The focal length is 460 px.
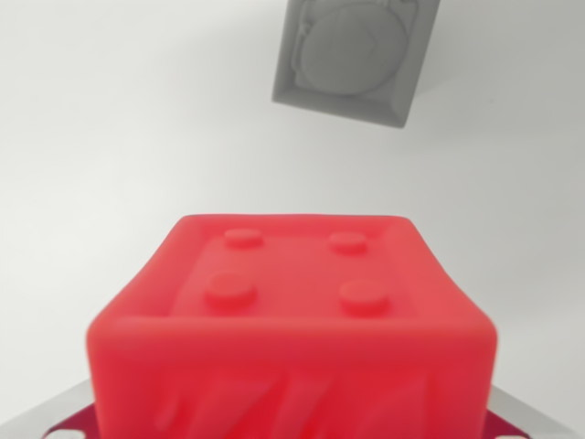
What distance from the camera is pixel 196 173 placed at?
242 millimetres

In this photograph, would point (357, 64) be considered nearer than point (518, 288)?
Yes

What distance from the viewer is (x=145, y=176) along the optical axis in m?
0.243

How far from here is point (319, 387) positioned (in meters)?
0.069

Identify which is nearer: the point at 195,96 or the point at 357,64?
the point at 357,64

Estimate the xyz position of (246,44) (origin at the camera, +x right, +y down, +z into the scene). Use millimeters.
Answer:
(-26, -85, 224)

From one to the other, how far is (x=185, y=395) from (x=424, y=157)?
196mm

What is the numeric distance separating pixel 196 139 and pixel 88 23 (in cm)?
7.2

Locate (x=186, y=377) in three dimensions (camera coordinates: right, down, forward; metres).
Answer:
(-0.017, 0.023, 0.068)

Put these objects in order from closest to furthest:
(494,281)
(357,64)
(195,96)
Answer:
(357,64)
(195,96)
(494,281)

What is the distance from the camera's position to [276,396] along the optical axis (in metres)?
0.069

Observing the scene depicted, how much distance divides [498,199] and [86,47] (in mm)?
220

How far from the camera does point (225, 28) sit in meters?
0.222

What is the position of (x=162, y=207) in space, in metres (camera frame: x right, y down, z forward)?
(-0.073, -0.007, 0.247)

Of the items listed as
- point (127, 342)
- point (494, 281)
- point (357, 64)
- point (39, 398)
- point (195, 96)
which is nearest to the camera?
point (127, 342)

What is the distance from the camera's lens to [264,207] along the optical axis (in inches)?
9.70

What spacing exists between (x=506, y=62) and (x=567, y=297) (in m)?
0.133

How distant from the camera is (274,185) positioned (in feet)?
0.798

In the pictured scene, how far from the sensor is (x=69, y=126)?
0.774 feet

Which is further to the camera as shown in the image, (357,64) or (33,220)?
(33,220)

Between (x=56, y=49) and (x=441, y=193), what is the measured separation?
205mm

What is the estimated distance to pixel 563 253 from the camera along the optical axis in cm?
25.2
